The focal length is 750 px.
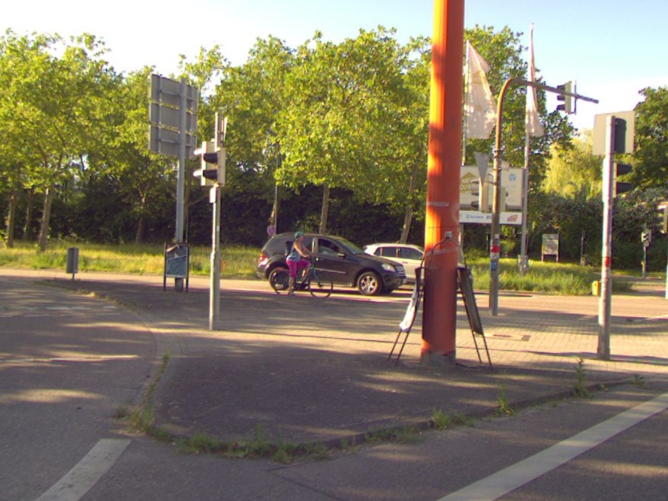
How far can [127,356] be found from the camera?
9.30 meters

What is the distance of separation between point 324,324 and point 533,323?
4.58m

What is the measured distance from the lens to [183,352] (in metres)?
9.52

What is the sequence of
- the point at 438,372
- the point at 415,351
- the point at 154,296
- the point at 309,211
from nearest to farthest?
the point at 438,372, the point at 415,351, the point at 154,296, the point at 309,211

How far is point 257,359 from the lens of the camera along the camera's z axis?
29.6 ft

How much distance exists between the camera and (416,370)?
29.4 ft

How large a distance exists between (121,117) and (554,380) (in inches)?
1780

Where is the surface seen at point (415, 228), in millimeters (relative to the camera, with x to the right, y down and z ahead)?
(6434, -1681, 61618)

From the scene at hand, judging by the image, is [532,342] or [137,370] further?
[532,342]

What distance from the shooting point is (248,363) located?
864 centimetres

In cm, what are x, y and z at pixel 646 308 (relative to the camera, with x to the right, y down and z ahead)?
(785, 143, 2014)

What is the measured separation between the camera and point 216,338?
439 inches

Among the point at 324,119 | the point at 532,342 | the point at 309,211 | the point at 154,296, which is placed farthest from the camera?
the point at 309,211

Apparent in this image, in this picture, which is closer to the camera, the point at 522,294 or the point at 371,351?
the point at 371,351

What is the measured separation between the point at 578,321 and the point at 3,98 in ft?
94.0

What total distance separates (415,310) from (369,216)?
5236 cm

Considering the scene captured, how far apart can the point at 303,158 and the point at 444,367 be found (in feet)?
70.8

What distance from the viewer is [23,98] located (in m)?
35.1

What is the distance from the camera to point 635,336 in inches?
555

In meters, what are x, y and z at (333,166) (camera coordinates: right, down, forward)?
(-0.12, -3.42, 31.84)

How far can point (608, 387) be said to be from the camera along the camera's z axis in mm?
8950

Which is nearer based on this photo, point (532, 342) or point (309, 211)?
point (532, 342)

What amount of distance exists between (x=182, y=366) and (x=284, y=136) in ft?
82.1
